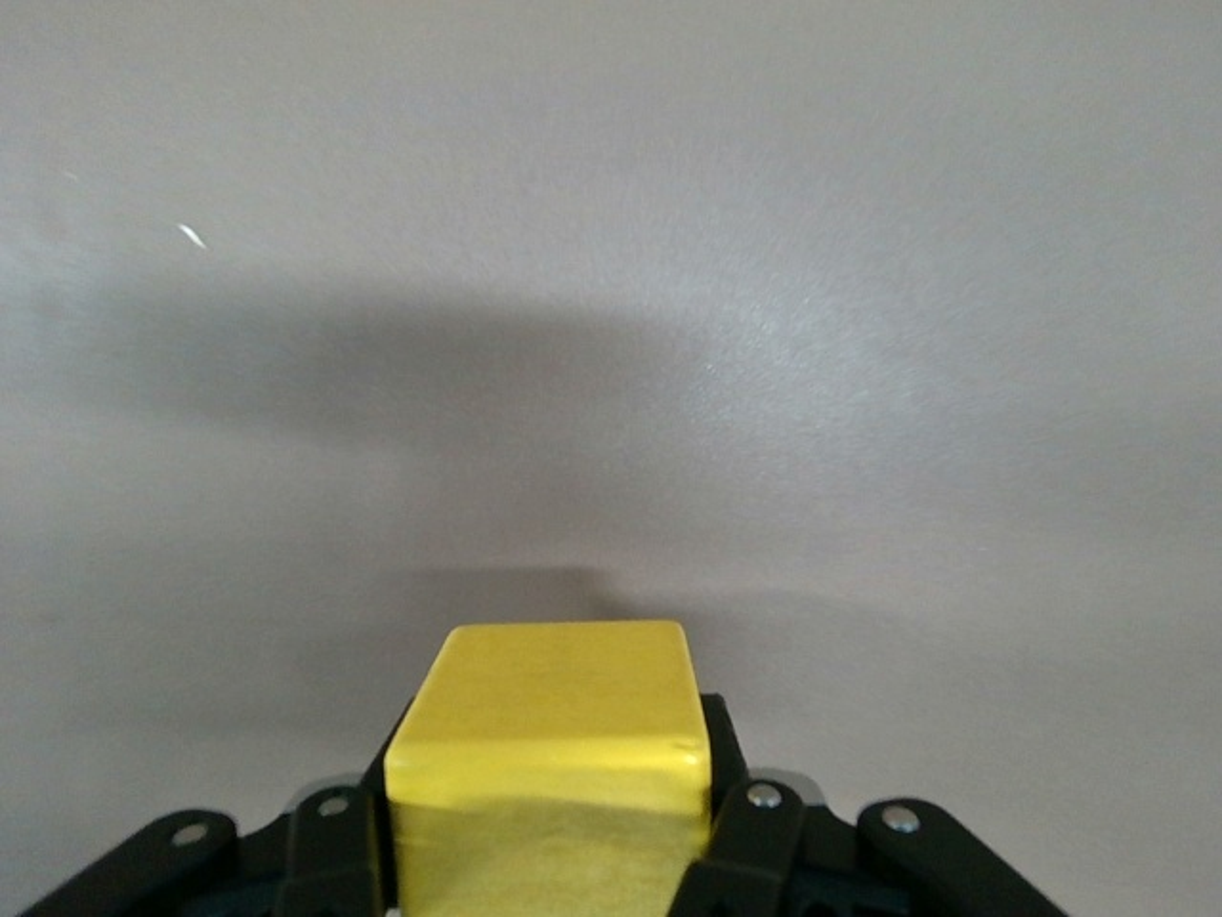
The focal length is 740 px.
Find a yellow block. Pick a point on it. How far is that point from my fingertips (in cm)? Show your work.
Where the fingertips would meet: at (566, 730), depth ≈ 16.4 cm
Yellow block: at (548, 765), depth ≈ 11.3 cm
Ahead = object depth − fingertip depth = 11.3 − 16.4 = -5.1 cm
Right of the fingertips ≈ 0.1 cm
Down from the fingertips ≈ -1.3 cm
Distance = √(ahead² + right² + down²) = √((-5.1)² + 0.1² + (-1.3)²) = 5.3 cm
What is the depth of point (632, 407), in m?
0.19
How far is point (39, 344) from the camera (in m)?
0.18
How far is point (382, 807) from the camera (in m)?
0.12
